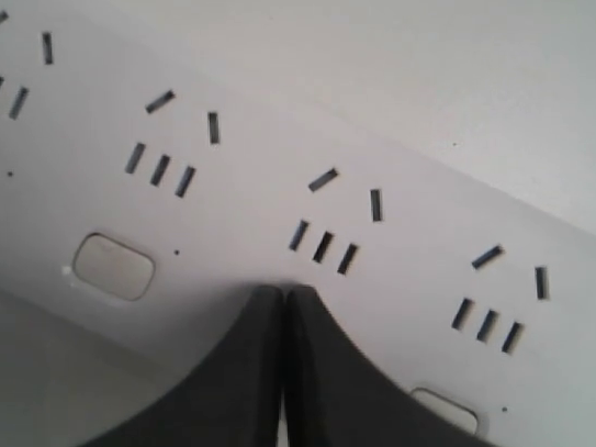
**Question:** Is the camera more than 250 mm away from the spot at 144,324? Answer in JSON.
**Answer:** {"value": false}

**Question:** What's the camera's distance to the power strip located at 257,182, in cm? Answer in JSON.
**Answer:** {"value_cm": 12.7}

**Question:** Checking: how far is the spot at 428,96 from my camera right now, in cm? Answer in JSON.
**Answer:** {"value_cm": 13.5}

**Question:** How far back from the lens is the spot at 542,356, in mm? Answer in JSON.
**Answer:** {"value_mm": 132}

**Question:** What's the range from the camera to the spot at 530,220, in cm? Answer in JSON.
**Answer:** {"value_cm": 13.2}

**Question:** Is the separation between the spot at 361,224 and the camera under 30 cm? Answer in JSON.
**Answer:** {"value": true}

